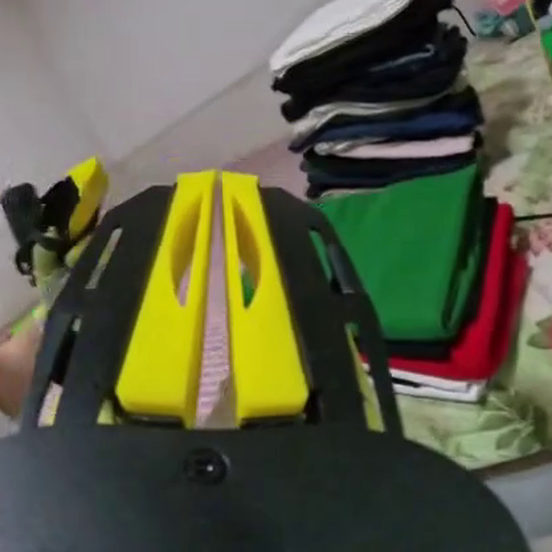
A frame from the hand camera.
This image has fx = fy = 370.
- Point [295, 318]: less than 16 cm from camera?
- yes
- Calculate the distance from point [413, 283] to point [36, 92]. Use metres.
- approximately 2.318 m
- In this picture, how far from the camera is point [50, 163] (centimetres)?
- approximately 174.8 cm
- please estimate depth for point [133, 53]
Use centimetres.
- approximately 163.7 cm
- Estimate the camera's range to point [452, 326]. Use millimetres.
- approximately 285 mm
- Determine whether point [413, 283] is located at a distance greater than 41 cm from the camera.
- no
